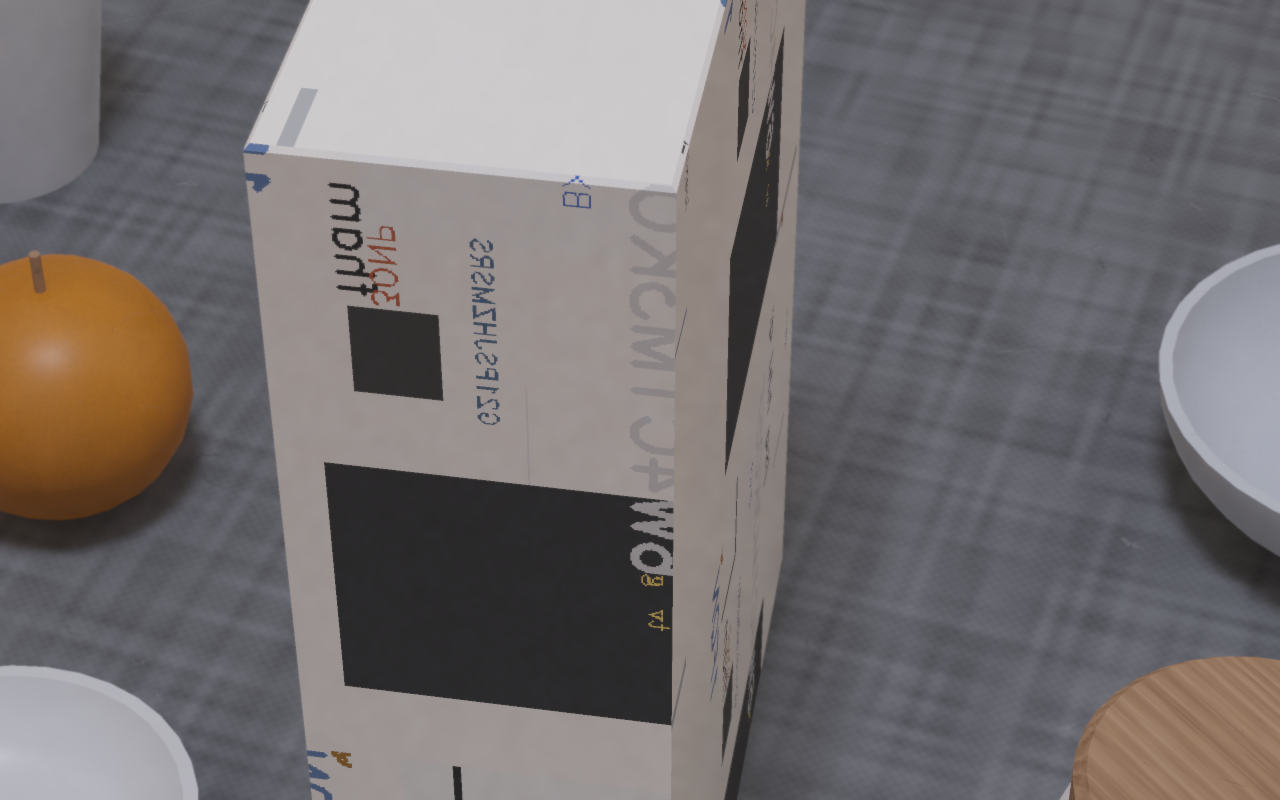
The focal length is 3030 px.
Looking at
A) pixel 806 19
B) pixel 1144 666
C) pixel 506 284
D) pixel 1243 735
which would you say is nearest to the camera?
pixel 506 284

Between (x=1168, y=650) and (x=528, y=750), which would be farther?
(x=1168, y=650)

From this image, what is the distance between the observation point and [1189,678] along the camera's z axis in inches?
19.03

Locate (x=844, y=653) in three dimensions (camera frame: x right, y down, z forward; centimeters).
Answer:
(4.5, 5.6, 66.7)

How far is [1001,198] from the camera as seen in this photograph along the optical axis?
0.793m

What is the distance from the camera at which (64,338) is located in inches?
26.19

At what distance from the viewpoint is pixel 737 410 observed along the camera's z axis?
0.542 m

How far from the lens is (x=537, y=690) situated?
1.597ft

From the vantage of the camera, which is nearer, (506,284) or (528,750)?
(506,284)

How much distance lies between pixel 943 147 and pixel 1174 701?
35.0 centimetres

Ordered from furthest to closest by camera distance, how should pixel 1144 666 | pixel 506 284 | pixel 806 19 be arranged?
pixel 806 19 → pixel 1144 666 → pixel 506 284

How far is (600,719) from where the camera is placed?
0.489 metres

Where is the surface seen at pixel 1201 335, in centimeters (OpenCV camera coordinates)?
(13.2, -1.5, 71.1)

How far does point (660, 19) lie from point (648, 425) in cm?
6.0

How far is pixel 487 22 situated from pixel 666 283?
0.051 meters

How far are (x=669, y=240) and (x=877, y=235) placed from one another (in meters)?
0.363

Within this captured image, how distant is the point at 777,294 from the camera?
60.0cm

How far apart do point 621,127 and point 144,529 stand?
0.984 ft

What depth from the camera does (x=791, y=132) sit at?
592 millimetres

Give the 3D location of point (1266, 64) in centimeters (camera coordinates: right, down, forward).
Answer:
(17.3, -9.3, 84.0)

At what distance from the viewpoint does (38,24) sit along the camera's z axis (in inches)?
29.70
